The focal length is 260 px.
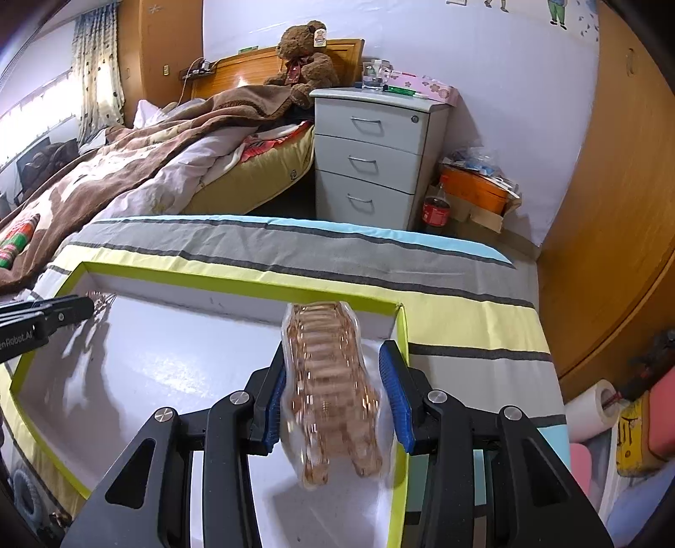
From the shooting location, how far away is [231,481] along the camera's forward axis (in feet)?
0.14

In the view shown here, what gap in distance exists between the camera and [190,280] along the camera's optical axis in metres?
0.15

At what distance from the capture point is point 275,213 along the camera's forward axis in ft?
3.50

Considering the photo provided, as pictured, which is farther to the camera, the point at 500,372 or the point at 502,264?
the point at 502,264

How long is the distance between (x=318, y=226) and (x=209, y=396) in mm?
171

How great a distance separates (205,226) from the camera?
23.5 centimetres

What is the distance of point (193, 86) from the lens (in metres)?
1.35

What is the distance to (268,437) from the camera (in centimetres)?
6.5

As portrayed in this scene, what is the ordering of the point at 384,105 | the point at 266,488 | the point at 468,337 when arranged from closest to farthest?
the point at 266,488, the point at 468,337, the point at 384,105

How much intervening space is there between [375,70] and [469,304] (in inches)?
43.58

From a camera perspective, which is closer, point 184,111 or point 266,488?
point 266,488

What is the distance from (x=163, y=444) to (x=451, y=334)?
0.17 meters

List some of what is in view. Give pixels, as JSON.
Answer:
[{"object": "clear plastic wrapper", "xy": [333, 387]}]

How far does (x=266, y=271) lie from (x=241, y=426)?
14.3 centimetres

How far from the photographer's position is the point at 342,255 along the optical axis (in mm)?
210

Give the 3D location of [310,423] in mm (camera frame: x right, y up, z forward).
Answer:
(-8, -47, 78)

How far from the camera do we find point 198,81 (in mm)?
1313

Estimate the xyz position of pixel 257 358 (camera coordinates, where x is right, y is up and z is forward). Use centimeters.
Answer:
(-4.6, -4.4, 14.4)
